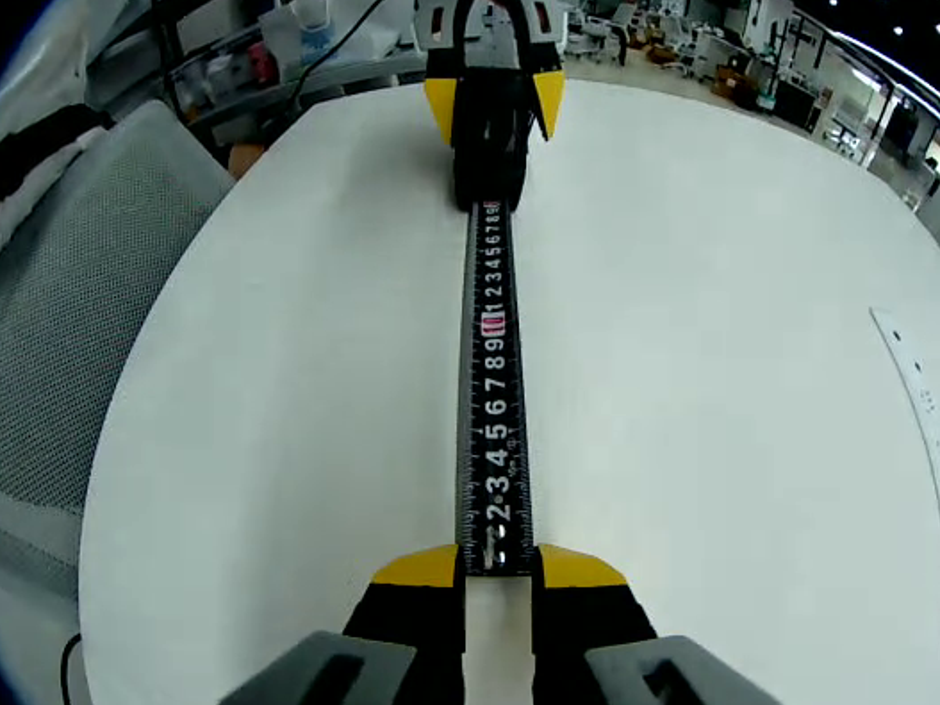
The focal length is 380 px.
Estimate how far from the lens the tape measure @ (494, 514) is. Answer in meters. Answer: 0.117 m
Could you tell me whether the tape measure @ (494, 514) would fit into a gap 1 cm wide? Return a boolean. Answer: False
